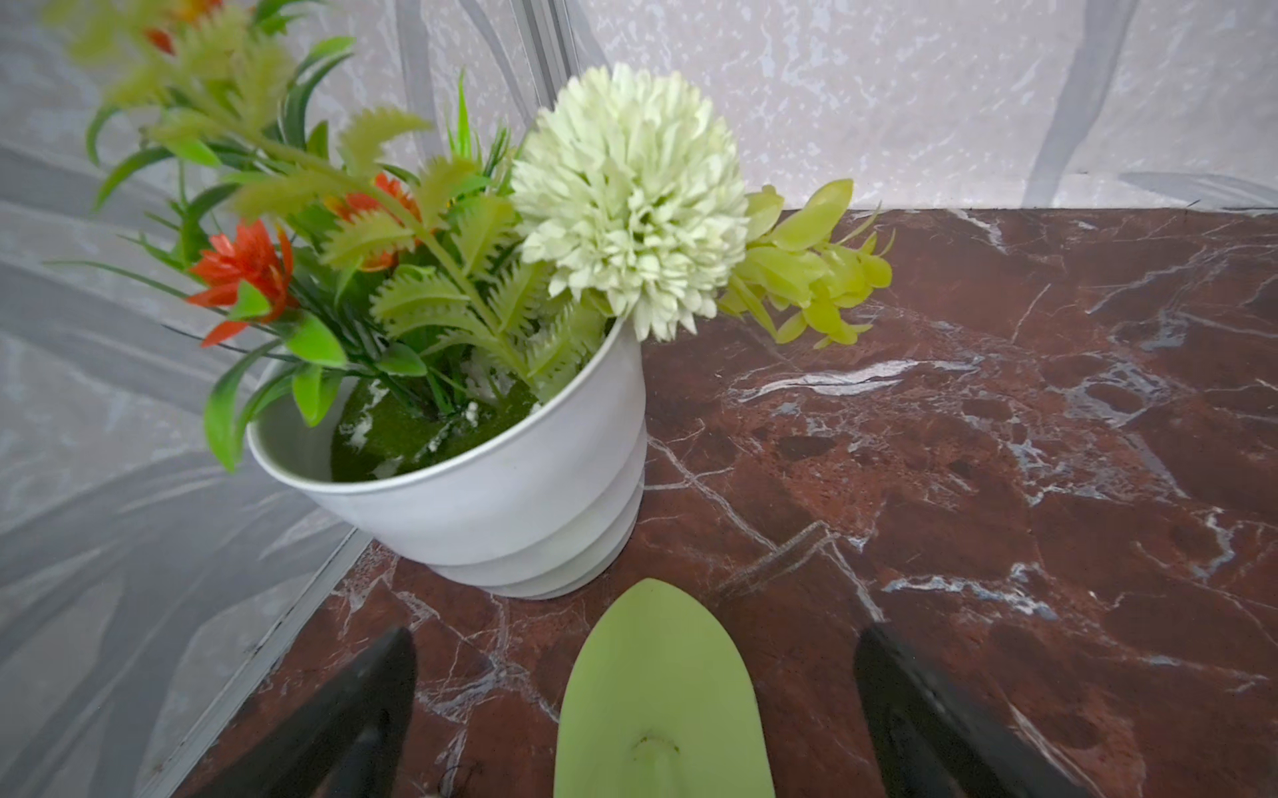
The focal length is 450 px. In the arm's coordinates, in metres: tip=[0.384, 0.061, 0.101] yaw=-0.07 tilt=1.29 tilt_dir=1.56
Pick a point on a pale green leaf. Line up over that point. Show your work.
Pale green leaf: pixel (661, 697)
Where the gripper would land: (678, 751)
Gap right in the picture: about -0.006 m
Gap up in the picture: about 0.016 m
Picture right, in the arm's axes = (cos(yaw), sin(yaw)) = (cos(-0.07), sin(-0.07)) = (0.998, -0.070)
Picture up, in the arm's axes = (-sin(yaw), cos(yaw)) = (0.070, 0.998)
Move = gap right * picture right + gap up * picture up = -0.006 * (0.998, -0.070) + 0.016 * (0.070, 0.998) = (-0.005, 0.016) m
Goal = tip + move = (0.384, 0.061) + (-0.005, 0.016) = (0.379, 0.077) m
Length of the move = sqrt((-0.005)^2 + 0.016^2) = 0.017 m
Lined up before moving (within 0.02 m)? 0.017 < 0.02, so yes
